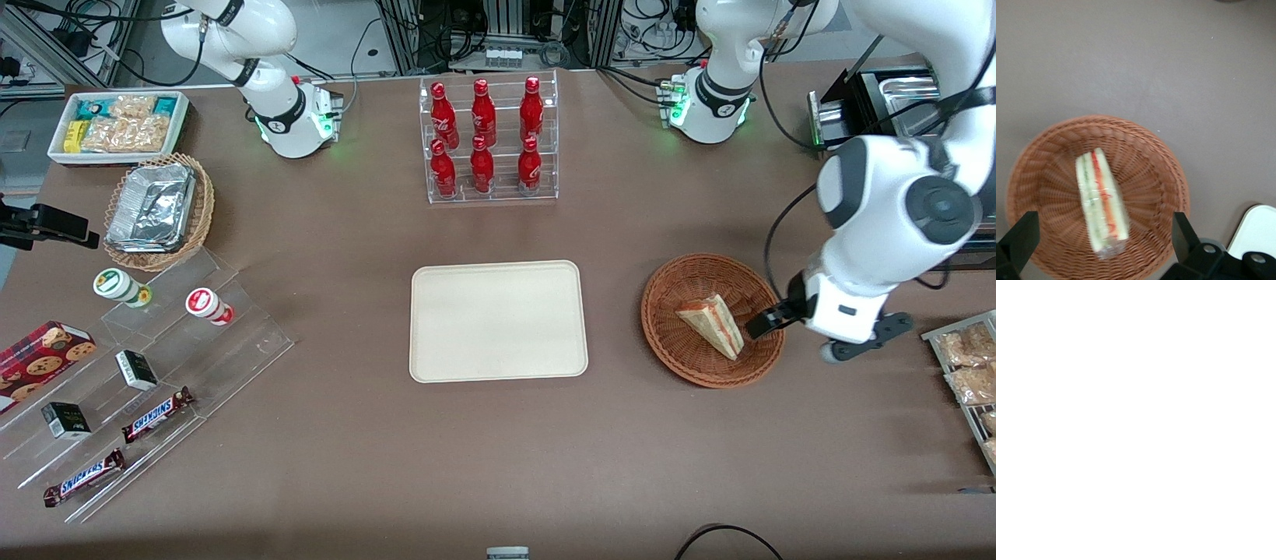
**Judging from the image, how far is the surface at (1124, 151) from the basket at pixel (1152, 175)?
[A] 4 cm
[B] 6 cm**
B

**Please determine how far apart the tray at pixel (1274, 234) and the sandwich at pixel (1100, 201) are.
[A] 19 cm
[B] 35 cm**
B

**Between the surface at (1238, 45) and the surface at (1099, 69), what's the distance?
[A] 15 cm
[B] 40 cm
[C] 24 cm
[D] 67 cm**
C

